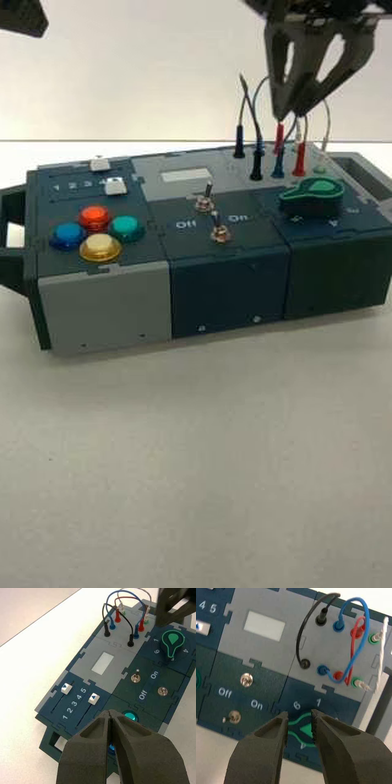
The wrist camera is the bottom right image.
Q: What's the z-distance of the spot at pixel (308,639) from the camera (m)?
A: Somewhere near 0.216 m.
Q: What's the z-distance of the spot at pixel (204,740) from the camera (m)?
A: Somewhere near 0.333 m.
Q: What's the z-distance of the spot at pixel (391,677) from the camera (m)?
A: Somewhere near 0.228 m.
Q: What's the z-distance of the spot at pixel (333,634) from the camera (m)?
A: Somewhere near 0.213 m.
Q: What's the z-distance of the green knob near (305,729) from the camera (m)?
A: Somewhere near 0.208 m.
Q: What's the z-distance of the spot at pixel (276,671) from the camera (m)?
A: Somewhere near 0.223 m.
